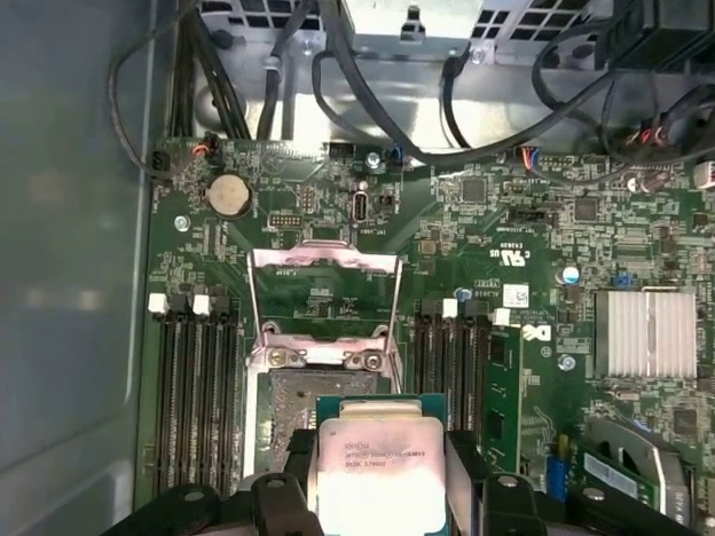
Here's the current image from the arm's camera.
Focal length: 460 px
Prompt: Okay, the spot at pixel (100, 455) versus the spot at pixel (638, 409): which one's closer to the camera?
Response: spot at pixel (100, 455)

Prompt: How far is the spot at pixel (356, 399) from where the picture was taken in centimeters? Just the number.
Response: 15.9

Prompt: need distance the spot at pixel (233, 434) to the spot at pixel (638, 409)
(in centimeters) Just the number.
Response: 20.2

Prompt: Estimate depth: the spot at pixel (594, 440). (in centimeters) Just the number.
Response: 19.6

Prompt: Estimate the true distance between the spot at pixel (320, 408) and the spot at pixel (707, 223). (in centimeters) Just the number.
Response: 21.8

Prompt: i need the depth for the spot at pixel (320, 408)
(in centimeters) Just the number.
Response: 15.7

Prompt: Any idea how far the spot at pixel (100, 455) is from the spot at pixel (356, 399) in centimeters? Just the number.
Response: 12.0

